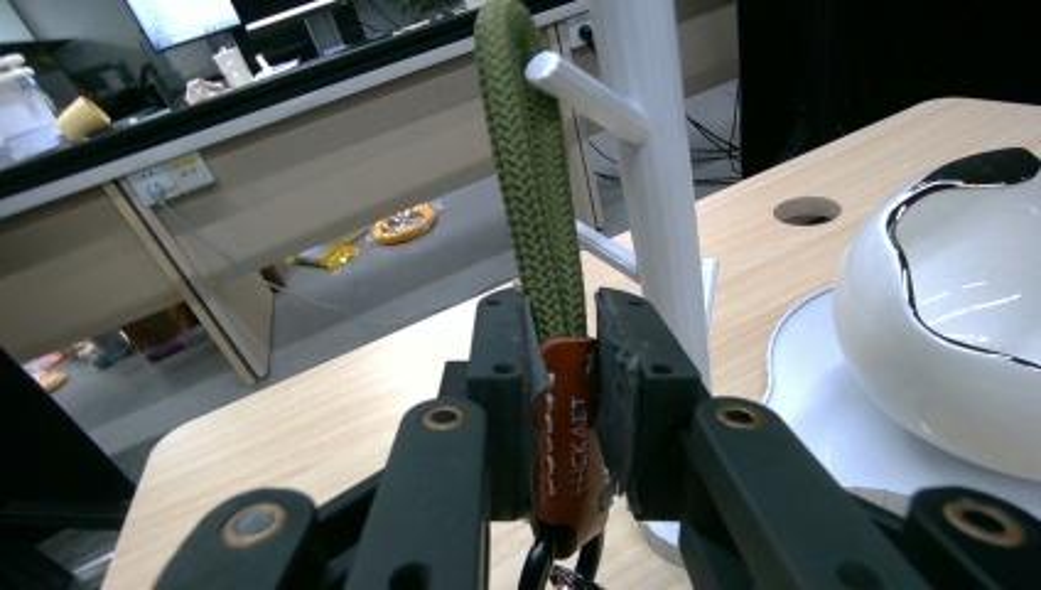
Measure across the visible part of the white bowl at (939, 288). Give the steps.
Physical size ≈ 10.6 cm
Opposite edges: (937, 170), (937, 446)
Size in pixels = 446 − 170 = 276 px
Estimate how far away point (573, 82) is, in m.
0.090
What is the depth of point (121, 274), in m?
1.333
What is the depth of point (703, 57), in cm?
166.4
